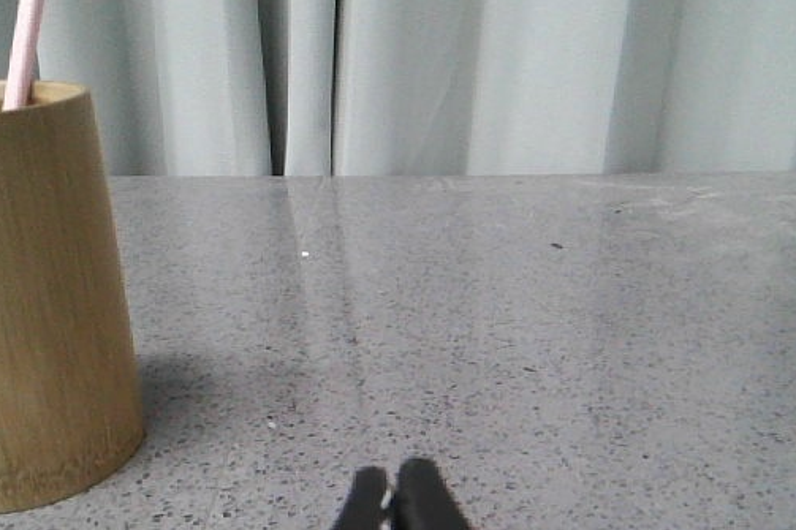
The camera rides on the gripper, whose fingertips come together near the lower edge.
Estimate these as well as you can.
The horizontal offset in the image from the tool tip to the bamboo cup at pixel (8, 287) is 11.6 cm to the left.
The range from the camera to the bamboo cup at pixel (8, 287) is 22.9 cm.
